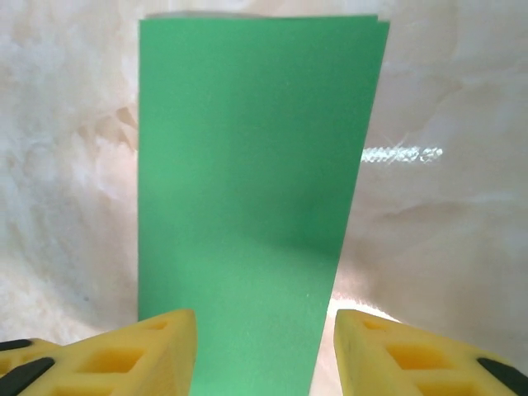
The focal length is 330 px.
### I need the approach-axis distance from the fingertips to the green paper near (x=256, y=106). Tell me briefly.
Around 4.5 centimetres to go.

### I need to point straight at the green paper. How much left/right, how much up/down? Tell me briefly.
Shift 0.3 centimetres to the left and 5.3 centimetres up.

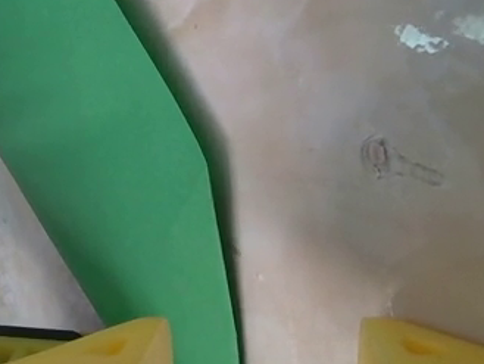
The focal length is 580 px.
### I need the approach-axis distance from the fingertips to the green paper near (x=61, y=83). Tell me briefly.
Around 7.5 centimetres to go.

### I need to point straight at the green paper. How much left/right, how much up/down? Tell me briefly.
Shift 5.4 centimetres to the left and 1.6 centimetres up.

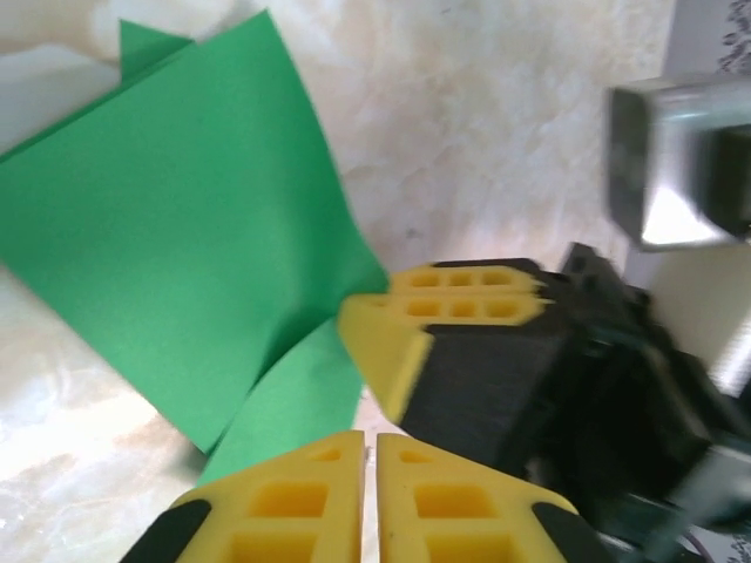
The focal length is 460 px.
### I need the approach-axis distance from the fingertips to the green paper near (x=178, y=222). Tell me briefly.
Around 5.6 centimetres to go.

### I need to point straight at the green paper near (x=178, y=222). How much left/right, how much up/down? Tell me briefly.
Shift 5.5 centimetres to the left and 3.1 centimetres up.

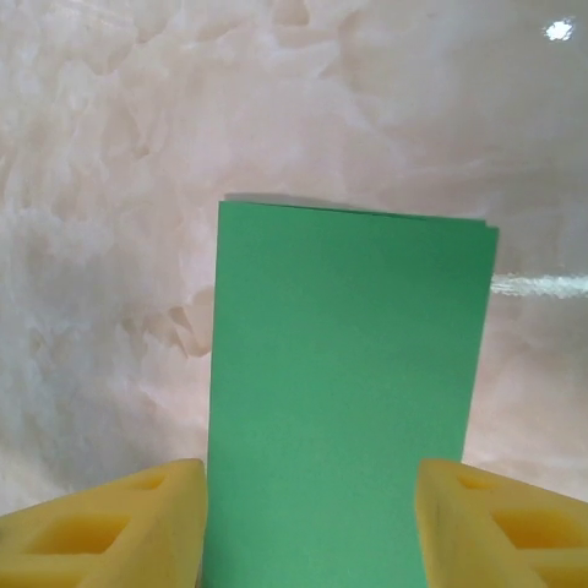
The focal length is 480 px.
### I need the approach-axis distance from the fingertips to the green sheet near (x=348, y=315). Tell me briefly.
Around 6.2 centimetres to go.

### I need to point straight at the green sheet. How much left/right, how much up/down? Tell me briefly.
Shift 1.2 centimetres to the right and 0.4 centimetres up.

